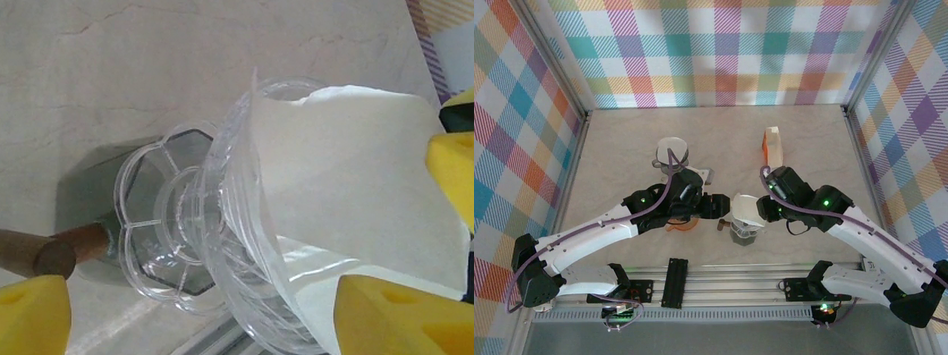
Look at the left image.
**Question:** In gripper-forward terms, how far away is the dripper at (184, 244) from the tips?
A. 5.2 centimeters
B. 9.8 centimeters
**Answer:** B

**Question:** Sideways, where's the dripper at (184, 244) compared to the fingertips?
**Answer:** left by 0.7 centimeters

